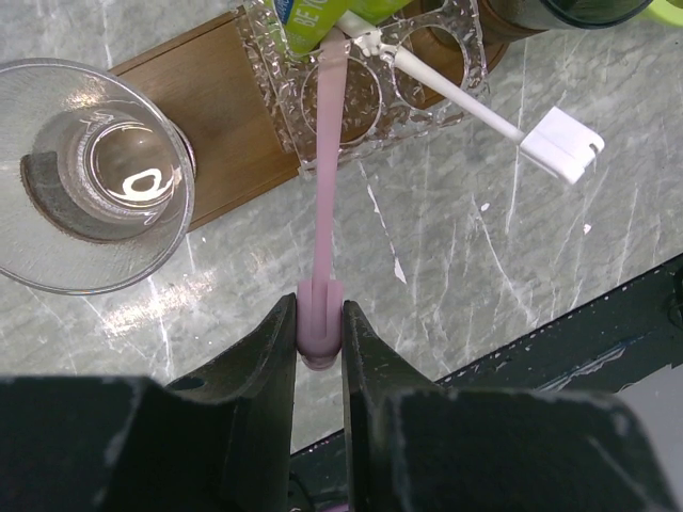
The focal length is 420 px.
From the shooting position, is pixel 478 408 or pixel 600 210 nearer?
pixel 478 408

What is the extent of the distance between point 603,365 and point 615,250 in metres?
0.12

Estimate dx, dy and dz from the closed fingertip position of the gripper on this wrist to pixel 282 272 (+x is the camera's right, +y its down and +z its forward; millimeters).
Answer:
(-38, -7, 167)

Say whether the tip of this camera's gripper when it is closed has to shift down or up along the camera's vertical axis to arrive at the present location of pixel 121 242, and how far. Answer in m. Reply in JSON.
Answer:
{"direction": "up", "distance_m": 0.025}

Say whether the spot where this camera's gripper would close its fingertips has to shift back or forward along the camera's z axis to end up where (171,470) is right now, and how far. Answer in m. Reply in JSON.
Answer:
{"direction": "back", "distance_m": 0.108}

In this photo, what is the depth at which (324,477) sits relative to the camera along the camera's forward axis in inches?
14.86

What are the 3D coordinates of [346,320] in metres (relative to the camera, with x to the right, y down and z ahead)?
(0.002, 0.018, 0.120)

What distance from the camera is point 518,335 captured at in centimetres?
38.5

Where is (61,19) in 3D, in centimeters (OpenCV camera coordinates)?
(-16.3, -14.0, 24.2)

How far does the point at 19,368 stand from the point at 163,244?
21.6cm

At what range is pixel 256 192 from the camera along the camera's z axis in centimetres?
26.9

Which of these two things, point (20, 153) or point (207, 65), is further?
point (207, 65)

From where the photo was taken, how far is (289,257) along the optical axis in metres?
0.31

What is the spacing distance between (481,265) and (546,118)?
19.3 cm

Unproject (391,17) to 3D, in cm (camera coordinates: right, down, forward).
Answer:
(2.3, -11.1, 19.1)

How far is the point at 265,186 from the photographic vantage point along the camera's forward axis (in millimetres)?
269

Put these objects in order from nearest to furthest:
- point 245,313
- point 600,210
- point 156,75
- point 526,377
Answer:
1. point 156,75
2. point 245,313
3. point 600,210
4. point 526,377

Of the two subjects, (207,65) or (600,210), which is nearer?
(207,65)

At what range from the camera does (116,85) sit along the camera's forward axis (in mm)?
142

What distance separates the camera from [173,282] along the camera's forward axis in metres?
0.30

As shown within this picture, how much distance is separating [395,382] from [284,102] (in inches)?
5.61

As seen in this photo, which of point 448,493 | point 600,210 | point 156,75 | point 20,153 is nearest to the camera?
point 448,493

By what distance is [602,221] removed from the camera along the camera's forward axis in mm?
371

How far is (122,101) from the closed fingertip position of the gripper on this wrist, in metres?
0.11

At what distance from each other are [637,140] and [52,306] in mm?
479

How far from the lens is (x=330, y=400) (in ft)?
1.18

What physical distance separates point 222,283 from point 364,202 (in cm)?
12.1
